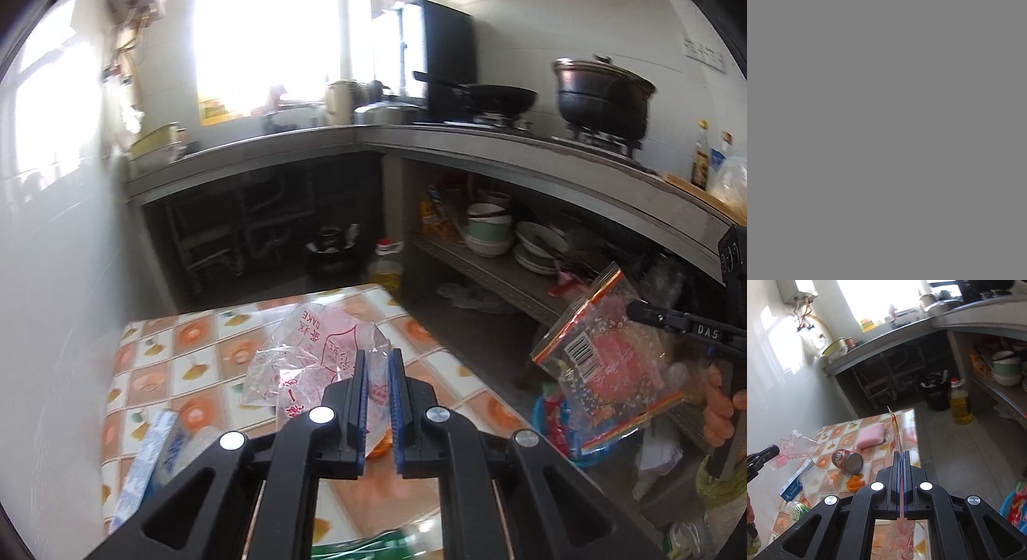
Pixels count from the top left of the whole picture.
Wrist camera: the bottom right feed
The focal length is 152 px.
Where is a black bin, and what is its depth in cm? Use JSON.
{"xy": [936, 393], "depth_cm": 122.0}
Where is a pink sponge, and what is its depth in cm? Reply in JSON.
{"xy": [871, 438], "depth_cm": 48.1}
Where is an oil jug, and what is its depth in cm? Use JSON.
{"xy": [960, 403], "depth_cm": 102.6}
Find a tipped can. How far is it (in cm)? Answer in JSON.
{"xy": [847, 458], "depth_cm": 39.4}
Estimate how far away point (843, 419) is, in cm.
122.8
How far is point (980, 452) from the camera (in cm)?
82.7
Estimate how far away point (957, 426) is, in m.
1.091
